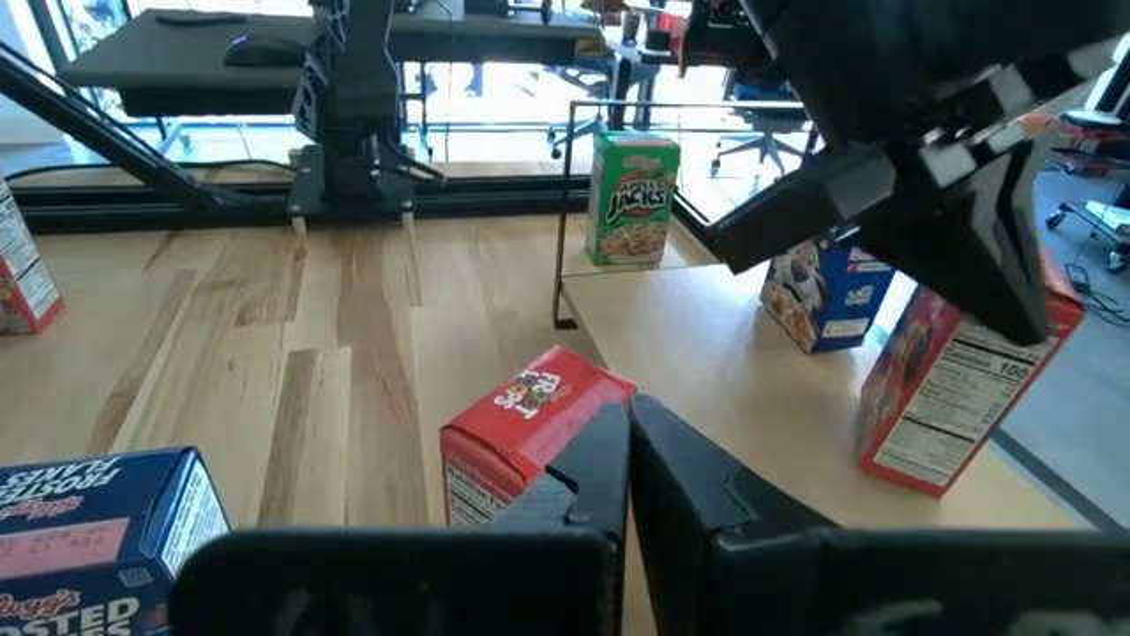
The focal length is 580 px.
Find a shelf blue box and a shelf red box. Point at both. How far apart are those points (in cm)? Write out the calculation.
Shelf blue box: pixel (821, 290), depth ≈ 37.5 cm
Shelf red box: pixel (934, 389), depth ≈ 27.1 cm
Gap across the image ≈ 5.3 cm
Depth gap = 37.5 − 27.1 = 10.4 cm
Distance = √(gap across the image² + depth gap²) = √(5.3² + 10.4²) = 11.7 cm
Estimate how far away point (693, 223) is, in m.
0.663
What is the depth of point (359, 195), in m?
0.594
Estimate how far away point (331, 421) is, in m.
0.366
